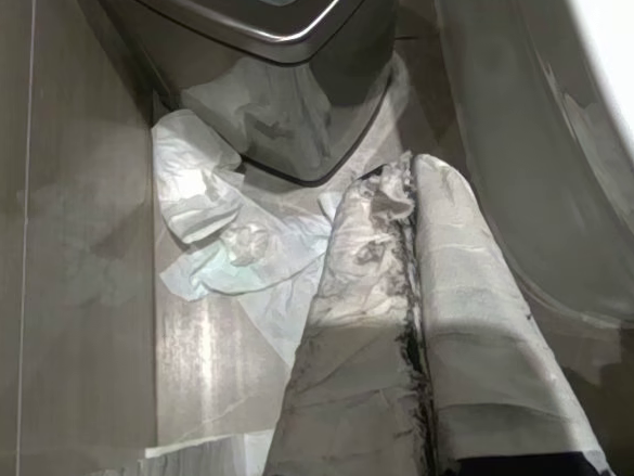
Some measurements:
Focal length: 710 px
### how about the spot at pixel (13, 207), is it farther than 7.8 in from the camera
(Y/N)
Y.

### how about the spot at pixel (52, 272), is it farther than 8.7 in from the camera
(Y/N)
Y.

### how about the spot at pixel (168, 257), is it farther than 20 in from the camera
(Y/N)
Y.

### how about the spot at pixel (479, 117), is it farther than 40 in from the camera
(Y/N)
N.

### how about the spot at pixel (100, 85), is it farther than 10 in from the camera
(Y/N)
Y.

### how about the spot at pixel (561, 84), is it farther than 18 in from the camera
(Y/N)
N.

